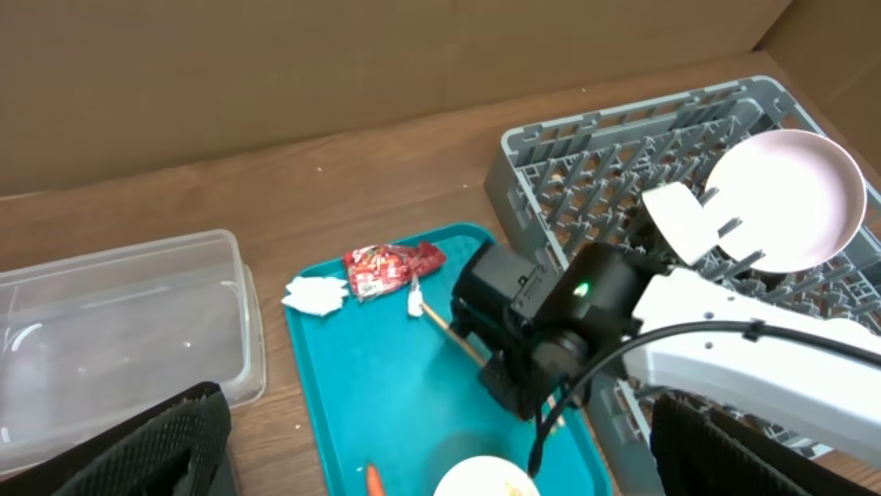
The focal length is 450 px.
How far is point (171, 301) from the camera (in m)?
0.58
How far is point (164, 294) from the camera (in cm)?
58.0
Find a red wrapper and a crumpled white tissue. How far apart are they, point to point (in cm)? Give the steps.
Red wrapper: at (393, 269), depth ~ 60.1 cm
Crumpled white tissue: at (314, 292), depth ~ 56.4 cm
Gap across the image ~ 9.9 cm
Depth gap = 60.1 - 56.4 = 3.7 cm
Straight-line distance = sqrt(gap across the image**2 + depth gap**2) = sqrt(9.9**2 + 3.7**2) = 10.6 cm
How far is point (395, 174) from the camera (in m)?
0.70
